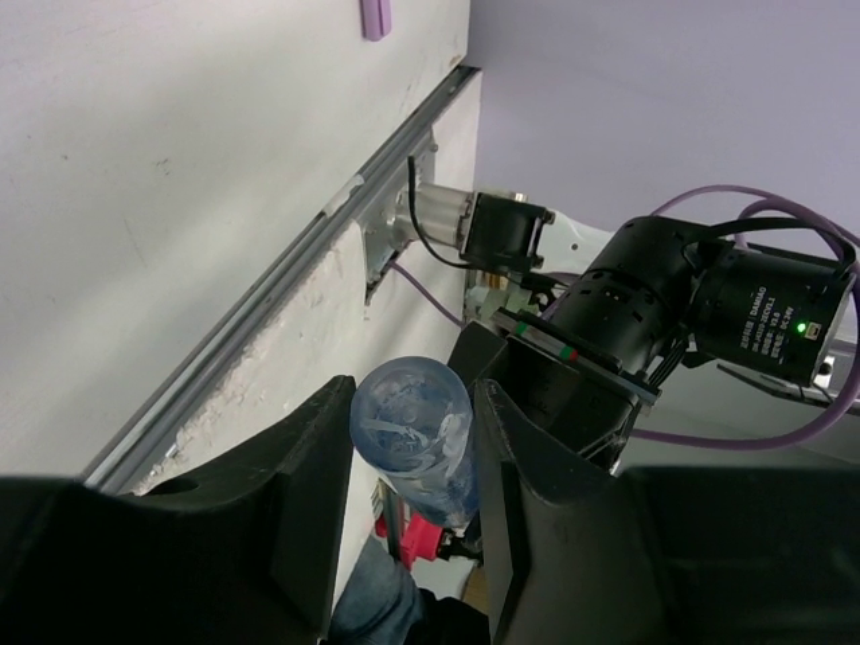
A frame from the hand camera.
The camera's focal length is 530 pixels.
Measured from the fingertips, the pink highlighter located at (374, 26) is 0.373m away.
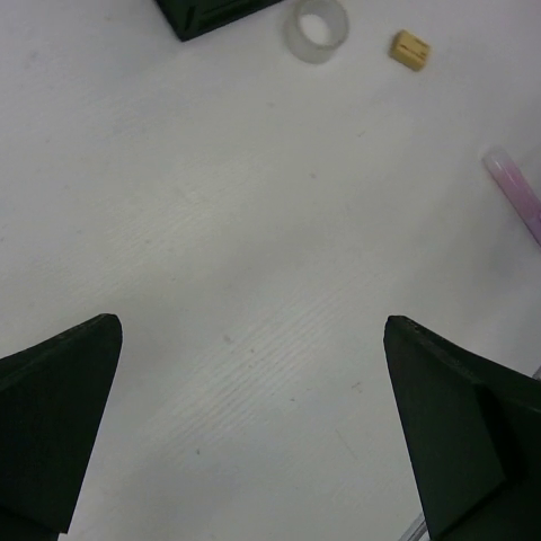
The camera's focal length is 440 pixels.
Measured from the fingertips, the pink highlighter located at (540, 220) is 0.373m away.
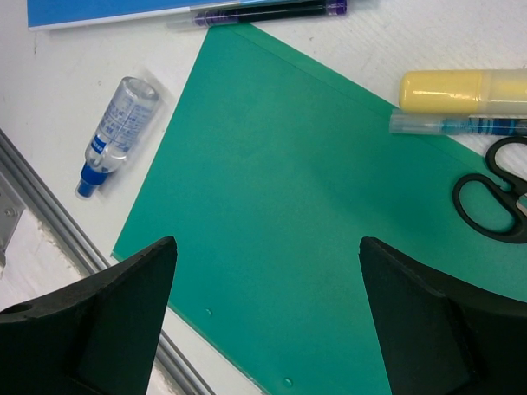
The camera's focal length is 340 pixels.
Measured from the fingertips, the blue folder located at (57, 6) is 0.308m away.
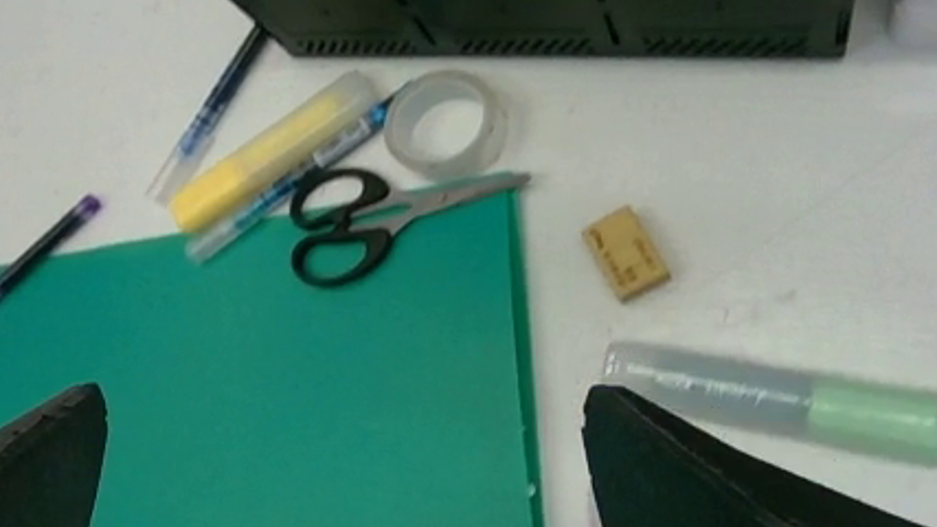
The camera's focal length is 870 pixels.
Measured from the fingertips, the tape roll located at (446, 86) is 0.267m away.
